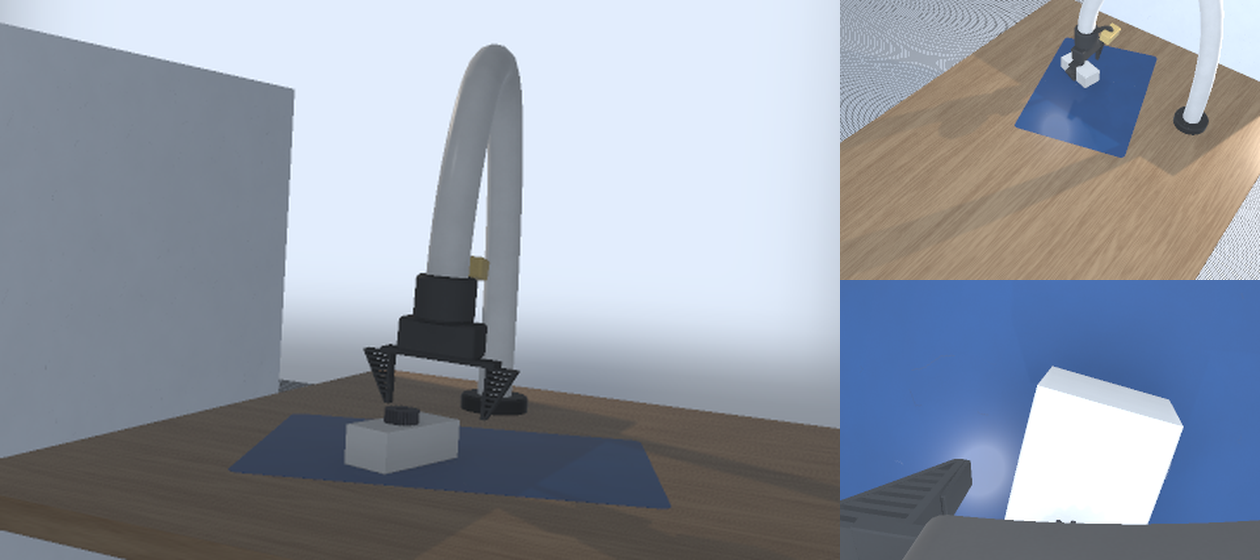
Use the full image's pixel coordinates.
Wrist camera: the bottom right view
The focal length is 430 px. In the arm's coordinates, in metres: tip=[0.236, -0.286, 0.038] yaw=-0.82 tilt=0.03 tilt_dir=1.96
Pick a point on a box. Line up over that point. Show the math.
Box: at (1092, 453)
Spot straight below the gripper: (1120, 468)
Error right in the picture ≈ -0.011 m
Error up in the picture ≈ 0.006 m
Picture right, in the arm's axes = (cos(yaw), sin(yaw)) = (cos(-0.82), sin(-0.82)) = (0.682, -0.731)
Picture up, in the arm's axes = (-sin(yaw), cos(yaw)) = (0.731, 0.682)
Move = error right × picture right + error up × picture up = -0.011 × (0.682, -0.731) + 0.006 × (0.731, 0.682) = (-0.003, 0.012) m
Target = tip + move = (0.236, -0.286) + (-0.003, 0.012) = (0.233, -0.274) m
Length of the move = √((-0.003)² + 0.012²) = 0.012 m
Lined up before the move (within 0.02 m)? 0.012 < 0.02, so yes
